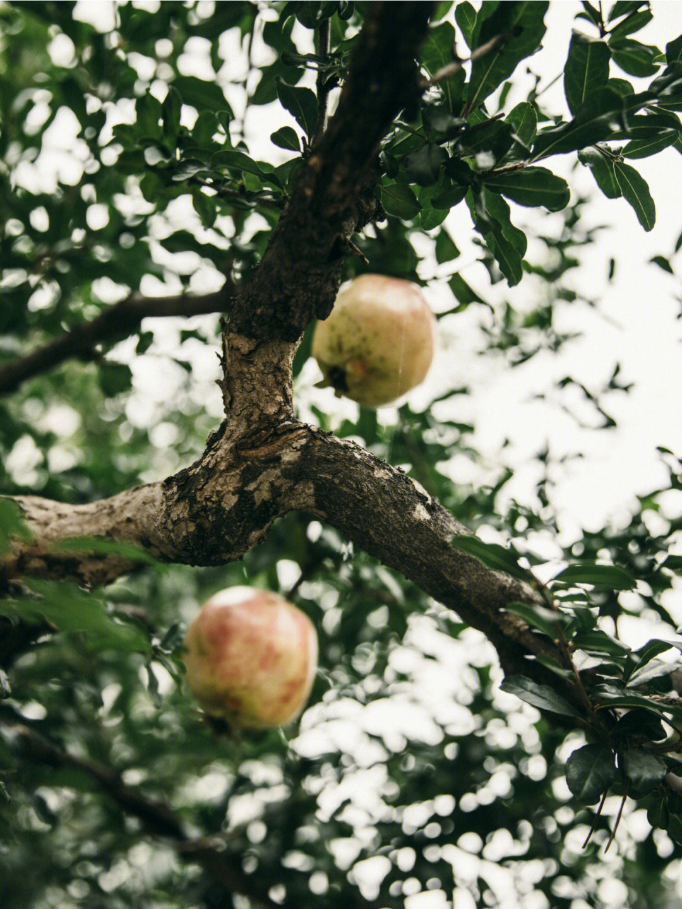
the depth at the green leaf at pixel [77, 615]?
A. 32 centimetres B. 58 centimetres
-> A. 32 centimetres
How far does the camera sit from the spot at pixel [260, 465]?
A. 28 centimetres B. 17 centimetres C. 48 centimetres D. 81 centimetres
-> C. 48 centimetres
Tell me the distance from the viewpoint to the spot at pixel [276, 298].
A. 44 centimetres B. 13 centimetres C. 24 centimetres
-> A. 44 centimetres
